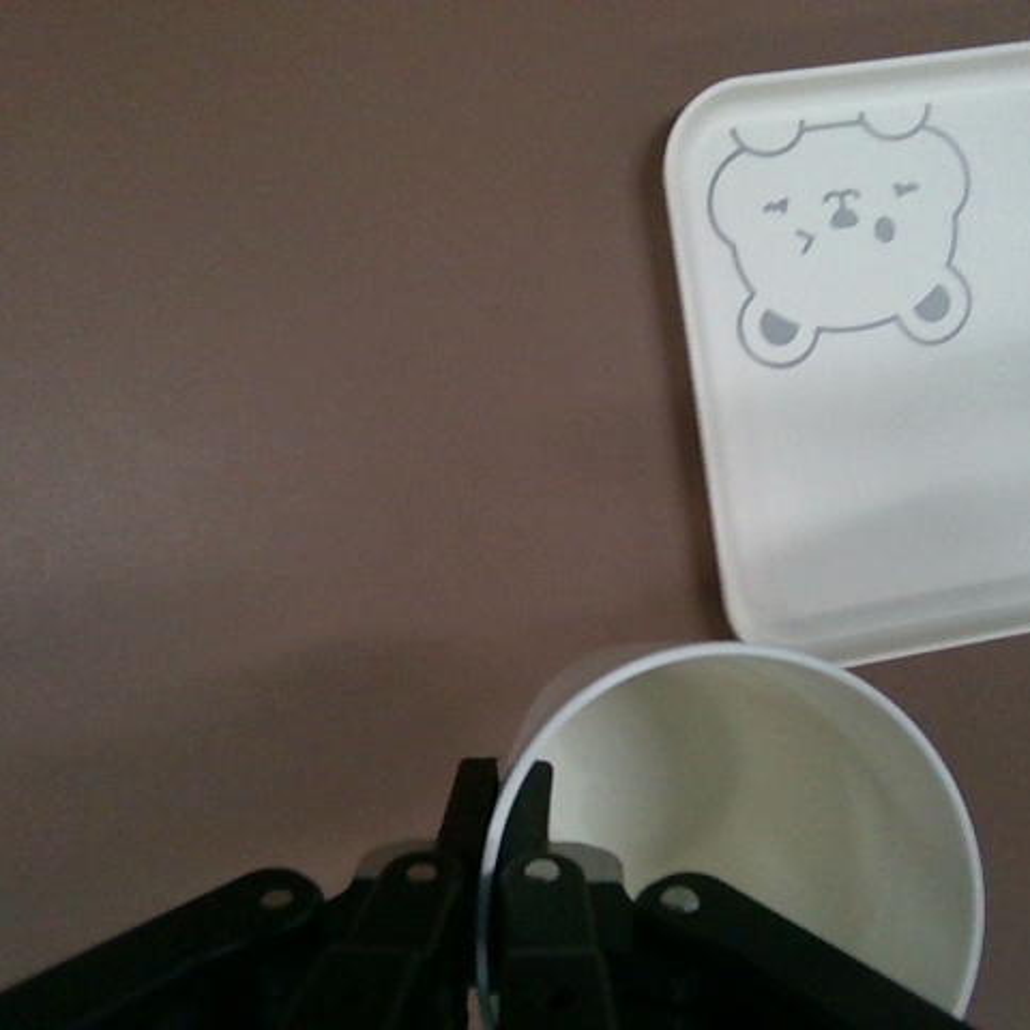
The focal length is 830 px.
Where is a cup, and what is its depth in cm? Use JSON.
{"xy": [741, 762], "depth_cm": 19.9}
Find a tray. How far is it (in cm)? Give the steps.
Position in the image: (955, 262)
Edge pixels: (943, 54), (1017, 630)
Apparent span = √((1017 − 943)² + (630 − 54)²) = 581 px
True span ≈ 22.3 cm
Depth = focal length × true span ÷ apparent span = 830 × 22.3 ÷ 581 = 31.9 cm
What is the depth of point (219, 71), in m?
0.291
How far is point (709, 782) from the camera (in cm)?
20.2
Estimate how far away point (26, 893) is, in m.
0.308
